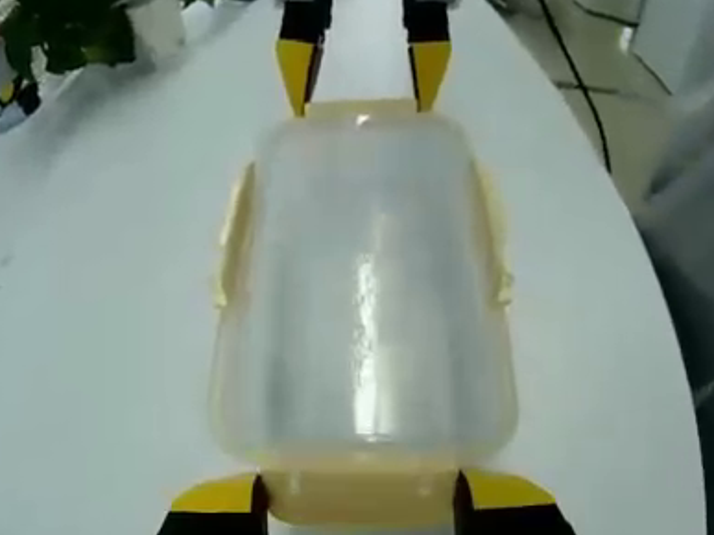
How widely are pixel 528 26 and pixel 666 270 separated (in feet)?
9.209

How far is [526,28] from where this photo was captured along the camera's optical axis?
2.194m

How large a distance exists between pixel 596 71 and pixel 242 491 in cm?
271.4

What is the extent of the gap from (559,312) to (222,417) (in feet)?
0.694

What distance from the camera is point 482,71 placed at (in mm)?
386

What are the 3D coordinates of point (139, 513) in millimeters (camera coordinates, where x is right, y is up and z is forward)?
(-131, -144, 172)

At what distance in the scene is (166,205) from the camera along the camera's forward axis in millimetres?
304

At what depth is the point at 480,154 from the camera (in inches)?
12.10

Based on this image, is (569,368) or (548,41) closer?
(569,368)

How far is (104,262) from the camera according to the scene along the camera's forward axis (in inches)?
10.93

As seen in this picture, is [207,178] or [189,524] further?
[207,178]

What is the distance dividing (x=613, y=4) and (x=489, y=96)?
366.6cm

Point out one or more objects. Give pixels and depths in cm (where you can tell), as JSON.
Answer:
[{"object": "container", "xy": [364, 273]}, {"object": "white table", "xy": [35, 384], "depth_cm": 22.1}, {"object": "end latch", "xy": [358, 495], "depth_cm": 10.7}]

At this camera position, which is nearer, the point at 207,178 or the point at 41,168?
the point at 207,178

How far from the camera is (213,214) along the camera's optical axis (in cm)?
29.2

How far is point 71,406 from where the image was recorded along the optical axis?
8.30 inches

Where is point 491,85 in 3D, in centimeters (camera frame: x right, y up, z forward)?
(14.1, 19.4, 36.7)

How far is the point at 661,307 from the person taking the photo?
0.219m
